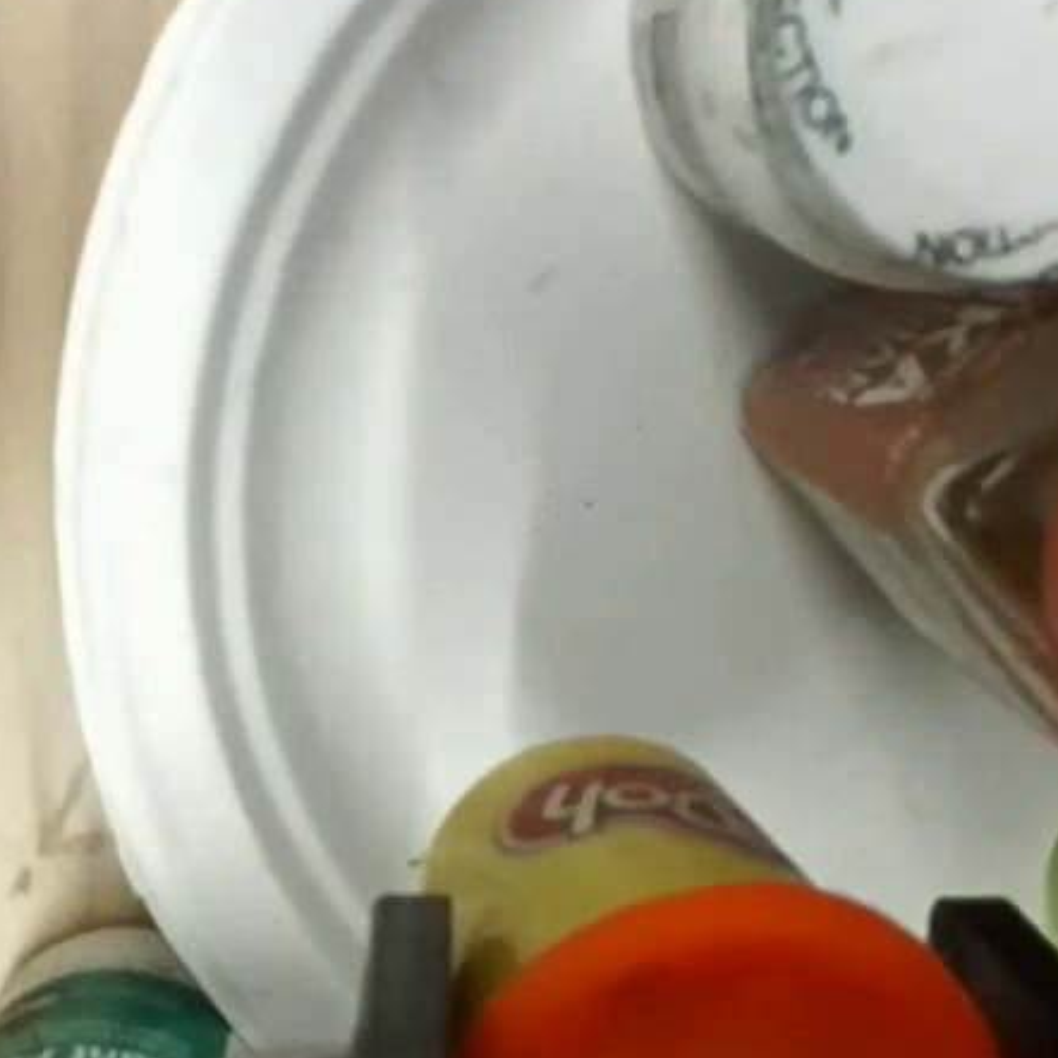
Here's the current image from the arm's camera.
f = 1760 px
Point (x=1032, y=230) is 0.08 m above the table.
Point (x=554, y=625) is 0.00 m above the table.
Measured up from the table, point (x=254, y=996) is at 0.02 m.
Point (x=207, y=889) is 0.02 m above the table.
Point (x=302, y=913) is 0.02 m above the table.
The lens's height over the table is 0.22 m.
